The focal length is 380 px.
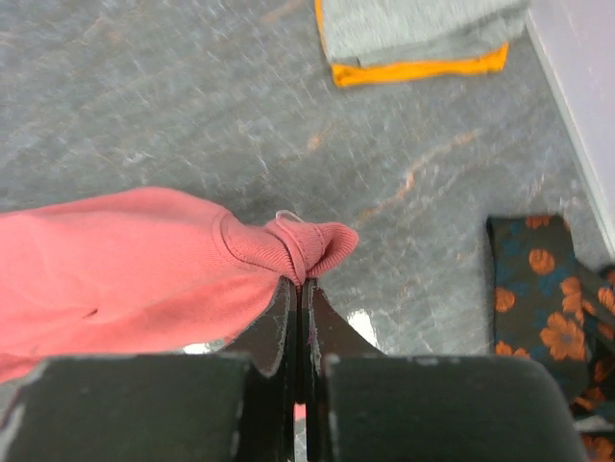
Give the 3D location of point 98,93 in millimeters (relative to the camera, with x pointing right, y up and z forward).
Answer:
(-247, 165, 443)

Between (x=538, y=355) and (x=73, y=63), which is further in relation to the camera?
(x=73, y=63)

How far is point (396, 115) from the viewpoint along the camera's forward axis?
1.380 feet

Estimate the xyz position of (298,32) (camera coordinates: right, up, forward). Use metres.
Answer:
(-0.009, 0.238, 0.445)

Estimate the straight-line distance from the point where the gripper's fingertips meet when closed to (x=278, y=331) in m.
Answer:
0.059

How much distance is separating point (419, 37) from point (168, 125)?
0.293 meters

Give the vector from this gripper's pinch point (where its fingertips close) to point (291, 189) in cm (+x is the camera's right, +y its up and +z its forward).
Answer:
(-1.4, 6.8, 26.3)

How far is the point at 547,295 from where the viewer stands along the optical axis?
35.2 centimetres

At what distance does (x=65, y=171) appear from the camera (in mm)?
428

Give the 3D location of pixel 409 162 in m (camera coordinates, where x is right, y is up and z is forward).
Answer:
(0.114, 0.076, 0.411)

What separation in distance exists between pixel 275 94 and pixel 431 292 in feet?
0.915

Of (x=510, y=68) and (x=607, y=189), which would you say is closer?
(x=607, y=189)

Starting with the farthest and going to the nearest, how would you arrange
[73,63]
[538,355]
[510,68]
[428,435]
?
1. [73,63]
2. [510,68]
3. [538,355]
4. [428,435]

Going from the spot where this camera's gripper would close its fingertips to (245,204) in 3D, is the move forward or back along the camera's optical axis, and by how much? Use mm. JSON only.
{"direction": "forward", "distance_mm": 262}

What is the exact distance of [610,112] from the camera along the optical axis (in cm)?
39.3

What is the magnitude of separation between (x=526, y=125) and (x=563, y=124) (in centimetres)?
4.1

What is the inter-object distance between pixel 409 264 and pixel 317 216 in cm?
10.9

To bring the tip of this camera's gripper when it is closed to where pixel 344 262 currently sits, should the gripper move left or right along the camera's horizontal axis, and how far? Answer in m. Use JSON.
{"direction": "right", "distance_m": 0.042}

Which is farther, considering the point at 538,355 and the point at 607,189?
the point at 607,189

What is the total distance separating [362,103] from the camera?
16.74 inches

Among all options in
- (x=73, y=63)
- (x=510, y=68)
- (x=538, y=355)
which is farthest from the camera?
(x=73, y=63)

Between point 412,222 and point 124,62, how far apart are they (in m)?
0.389

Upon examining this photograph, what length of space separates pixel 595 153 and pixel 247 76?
397 mm

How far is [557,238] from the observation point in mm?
358

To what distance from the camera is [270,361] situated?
0.231ft

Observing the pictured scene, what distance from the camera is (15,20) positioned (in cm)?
46.6

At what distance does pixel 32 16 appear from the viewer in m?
0.466
